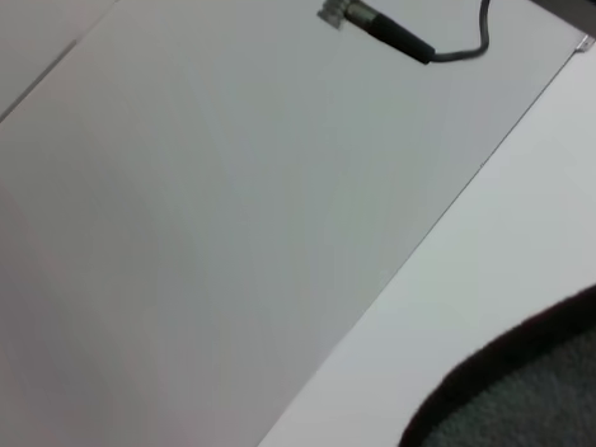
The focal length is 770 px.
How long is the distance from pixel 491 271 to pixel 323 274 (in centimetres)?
16.7

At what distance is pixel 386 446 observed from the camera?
66.9cm

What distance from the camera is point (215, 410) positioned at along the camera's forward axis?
29.46 inches

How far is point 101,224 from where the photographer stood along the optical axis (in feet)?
2.193

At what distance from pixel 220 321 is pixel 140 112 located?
0.210 metres

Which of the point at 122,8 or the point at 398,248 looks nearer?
the point at 122,8

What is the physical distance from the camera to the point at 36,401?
669 mm

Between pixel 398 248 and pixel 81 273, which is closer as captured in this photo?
pixel 81 273

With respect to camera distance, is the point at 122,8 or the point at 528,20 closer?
the point at 122,8

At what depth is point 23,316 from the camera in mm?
654

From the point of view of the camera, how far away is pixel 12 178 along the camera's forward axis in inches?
24.86

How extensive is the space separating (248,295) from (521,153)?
32.1cm

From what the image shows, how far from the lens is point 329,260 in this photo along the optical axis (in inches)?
30.46

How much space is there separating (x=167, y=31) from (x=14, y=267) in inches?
9.18

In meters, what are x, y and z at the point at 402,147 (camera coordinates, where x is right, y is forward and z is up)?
(0.106, 0.781, 0.077)

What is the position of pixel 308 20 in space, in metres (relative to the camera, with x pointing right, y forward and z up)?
(0.009, 0.705, 0.185)

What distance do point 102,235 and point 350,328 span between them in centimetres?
27.6

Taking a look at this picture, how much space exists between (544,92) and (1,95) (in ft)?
1.810

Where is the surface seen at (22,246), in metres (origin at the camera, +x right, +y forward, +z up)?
(-0.225, 0.644, -0.019)

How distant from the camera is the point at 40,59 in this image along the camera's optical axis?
2.046 ft

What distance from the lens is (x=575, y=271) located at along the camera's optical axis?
643mm
